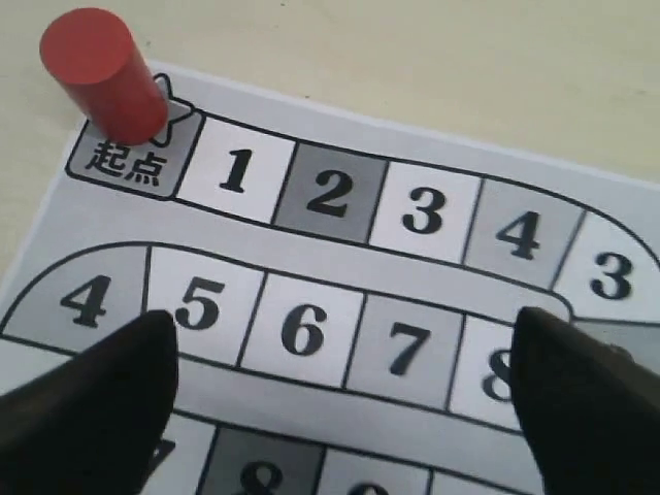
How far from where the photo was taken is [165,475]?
0.205 meters

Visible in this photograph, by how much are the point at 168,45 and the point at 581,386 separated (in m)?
0.239

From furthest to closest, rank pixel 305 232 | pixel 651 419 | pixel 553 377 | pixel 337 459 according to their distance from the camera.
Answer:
pixel 305 232 > pixel 337 459 > pixel 553 377 > pixel 651 419

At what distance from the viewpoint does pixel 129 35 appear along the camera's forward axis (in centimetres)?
19.6

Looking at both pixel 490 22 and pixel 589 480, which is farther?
pixel 490 22

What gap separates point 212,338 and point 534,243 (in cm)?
15.3

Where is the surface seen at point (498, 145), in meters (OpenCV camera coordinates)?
(0.084, -0.040, 0.252)

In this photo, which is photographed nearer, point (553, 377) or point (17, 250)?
point (553, 377)

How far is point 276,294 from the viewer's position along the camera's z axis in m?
0.228

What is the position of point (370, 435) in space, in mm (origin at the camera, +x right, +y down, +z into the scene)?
(18, 87, 214)

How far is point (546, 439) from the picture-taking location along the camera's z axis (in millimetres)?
103

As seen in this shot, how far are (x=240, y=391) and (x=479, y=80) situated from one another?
18.9cm

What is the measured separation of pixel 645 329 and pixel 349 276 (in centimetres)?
13.6

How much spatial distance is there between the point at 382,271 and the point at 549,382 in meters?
0.133

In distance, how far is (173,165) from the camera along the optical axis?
9.48 inches

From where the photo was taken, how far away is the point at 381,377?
220 millimetres

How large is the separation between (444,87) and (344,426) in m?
0.169

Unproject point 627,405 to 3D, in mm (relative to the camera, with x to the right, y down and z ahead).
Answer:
(45, 27, 77)

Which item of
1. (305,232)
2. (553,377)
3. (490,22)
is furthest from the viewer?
(490,22)

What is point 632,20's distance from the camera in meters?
0.278

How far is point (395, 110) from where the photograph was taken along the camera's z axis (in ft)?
0.835

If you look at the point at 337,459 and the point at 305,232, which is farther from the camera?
the point at 305,232

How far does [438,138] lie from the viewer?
0.251m
